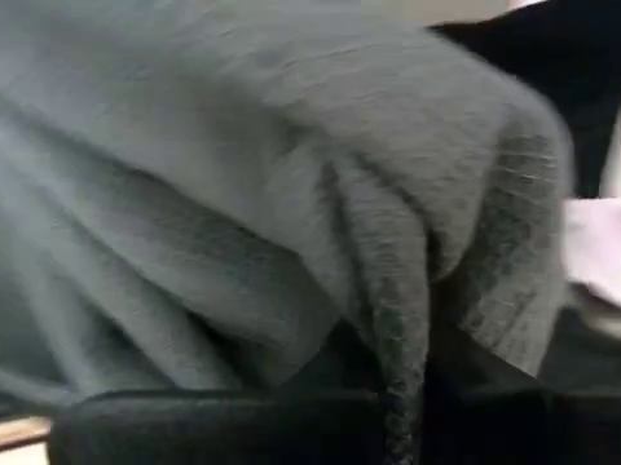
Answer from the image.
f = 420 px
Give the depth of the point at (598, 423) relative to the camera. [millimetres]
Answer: 33 mm
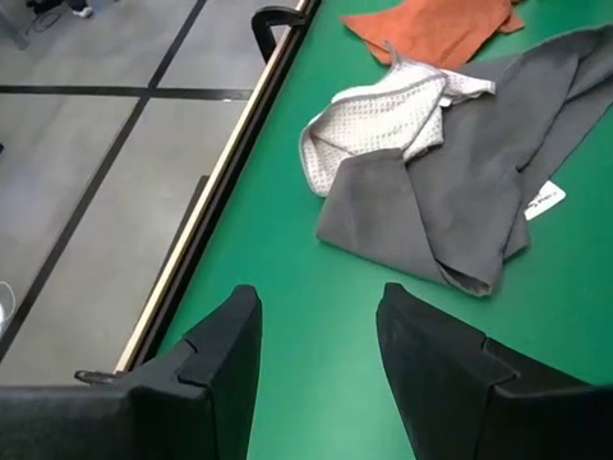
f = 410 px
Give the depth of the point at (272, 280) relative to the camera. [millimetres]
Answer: 482 mm
